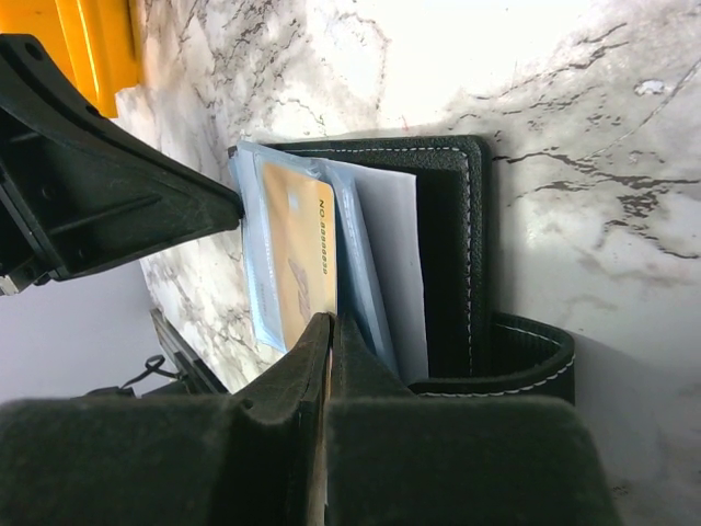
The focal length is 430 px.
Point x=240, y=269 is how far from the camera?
It's roughly 26.2cm from the lens.
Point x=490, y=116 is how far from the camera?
It's roughly 8.9cm from the lens.
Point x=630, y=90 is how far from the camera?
It's roughly 6.7cm from the lens.
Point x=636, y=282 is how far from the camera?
It's roughly 7.4cm from the lens.
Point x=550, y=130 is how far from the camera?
It's roughly 8.0cm from the lens.
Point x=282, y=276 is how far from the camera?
It's roughly 18.0cm from the lens.
